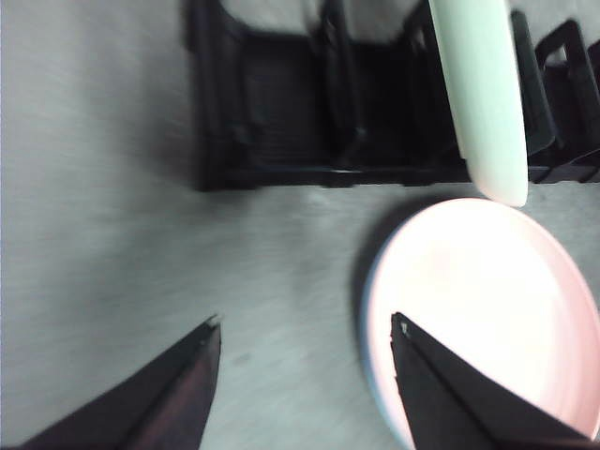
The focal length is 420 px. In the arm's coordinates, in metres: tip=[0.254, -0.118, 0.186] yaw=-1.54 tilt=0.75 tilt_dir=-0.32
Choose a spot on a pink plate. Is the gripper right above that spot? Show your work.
Pink plate: pixel (487, 310)
Spot straight below the gripper: (230, 353)
Error right in the image ~ 0.200 m
Error up in the image ~ 0.035 m
Image right, in the arm's axes = (cos(yaw), sin(yaw)) = (cos(-1.54), sin(-1.54)) = (0.031, -1.000)
Image up, in the arm's axes = (-sin(yaw), cos(yaw)) = (1.000, 0.031)
Move = error right * image right + error up * image up = 0.200 * (0.031, -1.000) + 0.035 * (1.000, 0.031) = (0.041, -0.199) m
Target = tip + move = (0.254, -0.118) + (0.041, -0.199) = (0.295, -0.317) m
Length of the move = sqrt(0.041**2 + (-0.199)**2) = 0.203 m
Lined up (within 0.02 m)? 0.203 >= 0.02, so no
